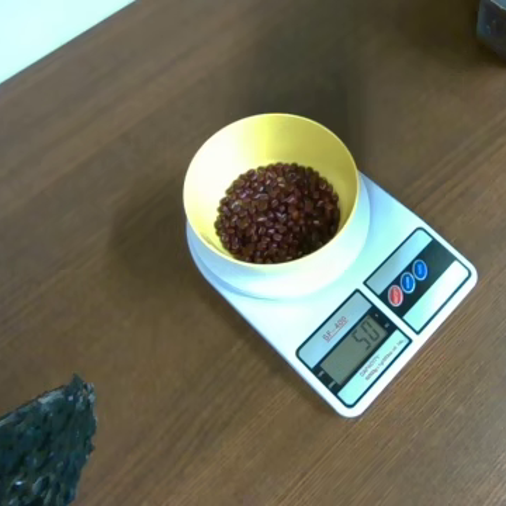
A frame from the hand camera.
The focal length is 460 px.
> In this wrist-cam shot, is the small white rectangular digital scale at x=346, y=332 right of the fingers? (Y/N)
Y
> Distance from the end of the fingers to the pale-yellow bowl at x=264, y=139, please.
roughly 281mm
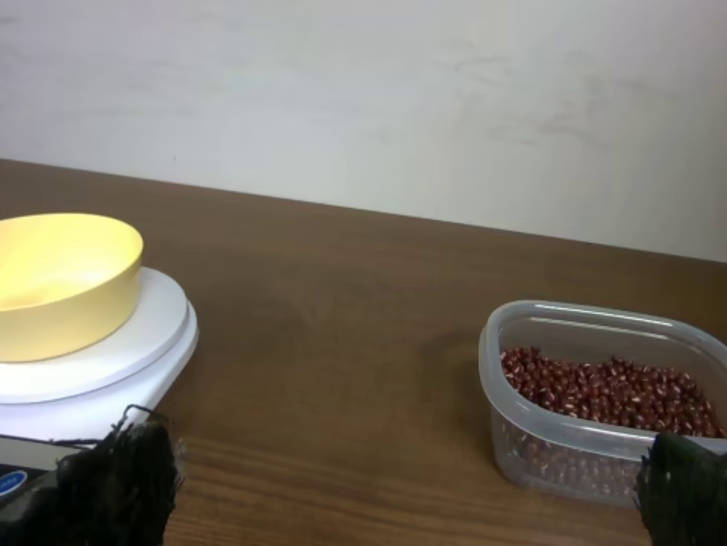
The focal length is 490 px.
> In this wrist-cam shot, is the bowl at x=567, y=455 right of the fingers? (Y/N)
Y
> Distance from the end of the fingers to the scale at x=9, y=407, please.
roughly 288mm
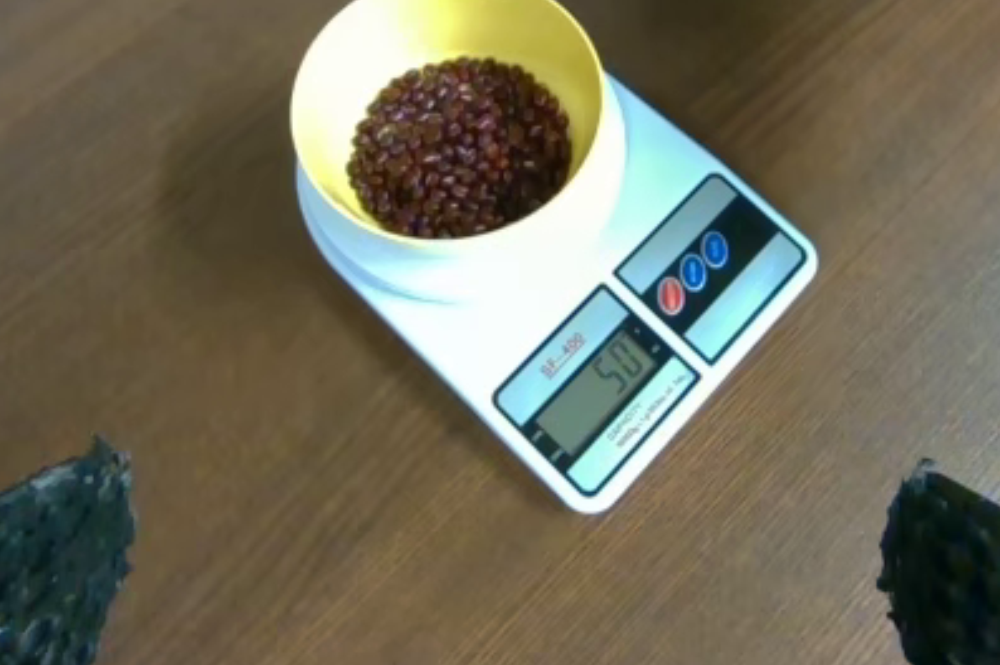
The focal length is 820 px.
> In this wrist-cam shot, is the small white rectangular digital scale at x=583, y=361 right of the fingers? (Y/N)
Y
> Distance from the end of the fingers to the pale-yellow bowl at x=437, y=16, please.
roughly 281mm
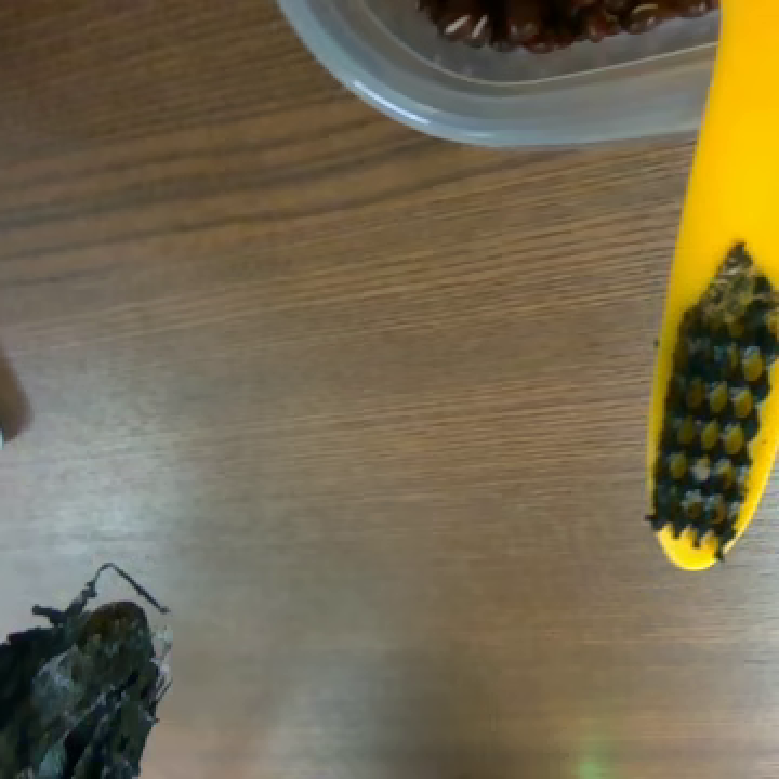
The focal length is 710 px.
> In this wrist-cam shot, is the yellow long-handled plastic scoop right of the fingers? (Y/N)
Y
